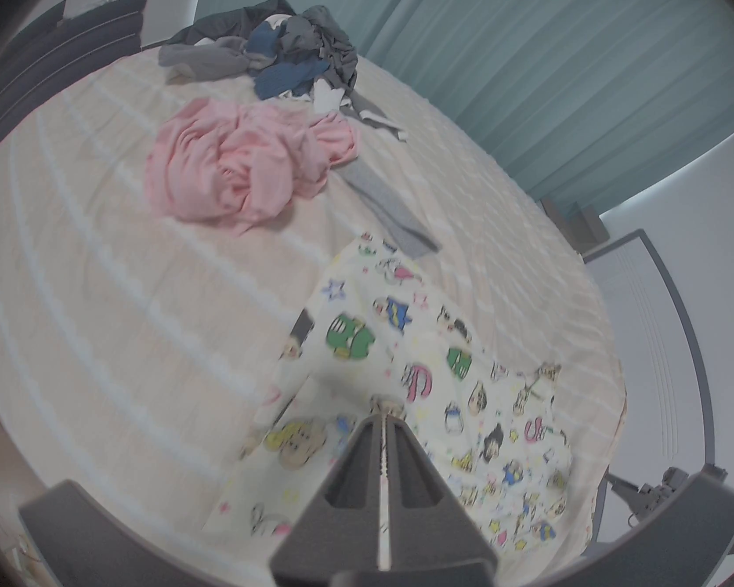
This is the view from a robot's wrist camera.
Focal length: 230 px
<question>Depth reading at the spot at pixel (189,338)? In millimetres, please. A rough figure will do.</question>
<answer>That's 175 millimetres.</answer>
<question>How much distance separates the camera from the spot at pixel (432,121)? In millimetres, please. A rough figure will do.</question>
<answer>Roughly 688 millimetres from the viewpoint.</answer>
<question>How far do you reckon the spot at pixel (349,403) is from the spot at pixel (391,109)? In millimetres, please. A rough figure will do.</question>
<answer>I get 757 millimetres.</answer>
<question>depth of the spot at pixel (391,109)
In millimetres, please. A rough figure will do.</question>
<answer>It's roughly 569 millimetres from the lens.</answer>
